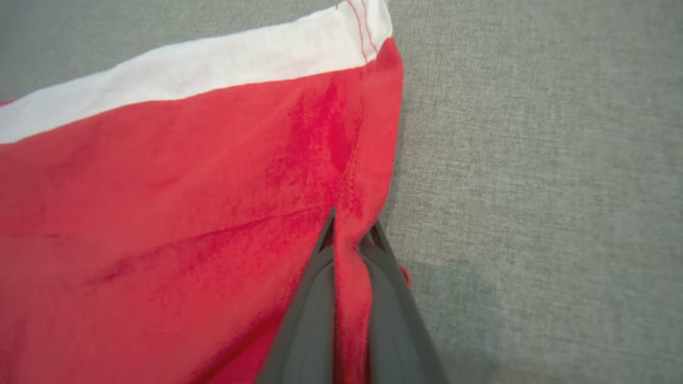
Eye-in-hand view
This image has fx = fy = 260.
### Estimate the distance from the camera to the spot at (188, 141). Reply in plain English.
Somewhere near 11.5 centimeters.

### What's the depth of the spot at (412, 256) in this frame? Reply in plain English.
The spot at (412, 256) sits about 9.4 centimeters away.

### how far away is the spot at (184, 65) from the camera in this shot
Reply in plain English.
Its depth is about 12.3 centimeters.

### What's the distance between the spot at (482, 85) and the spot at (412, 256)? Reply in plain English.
Somewhere around 7.9 centimeters.

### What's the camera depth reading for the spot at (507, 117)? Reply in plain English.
10.5 centimeters or so.

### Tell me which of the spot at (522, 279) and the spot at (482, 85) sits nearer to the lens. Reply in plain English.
The spot at (522, 279) is in front.

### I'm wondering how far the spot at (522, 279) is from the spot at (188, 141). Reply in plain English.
Straight line: 14.1 centimeters.

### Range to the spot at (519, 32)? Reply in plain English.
11.9 centimeters, roughly.

